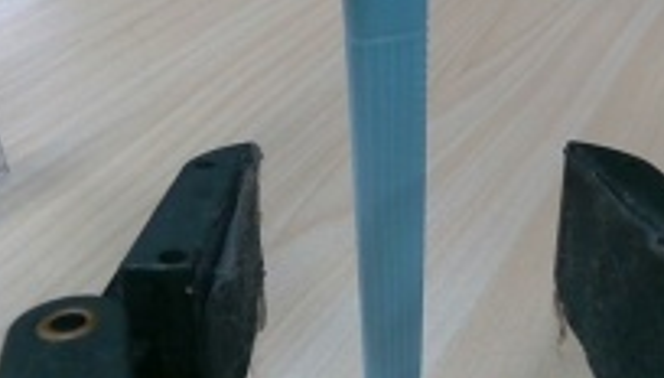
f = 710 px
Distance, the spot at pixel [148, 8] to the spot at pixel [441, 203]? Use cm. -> 20.9 cm
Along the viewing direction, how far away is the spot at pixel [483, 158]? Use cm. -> 28.1 cm
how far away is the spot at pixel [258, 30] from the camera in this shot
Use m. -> 0.358 m
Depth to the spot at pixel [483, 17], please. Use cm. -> 36.5 cm
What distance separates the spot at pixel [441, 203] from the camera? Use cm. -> 26.3 cm
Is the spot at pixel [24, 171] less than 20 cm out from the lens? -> no
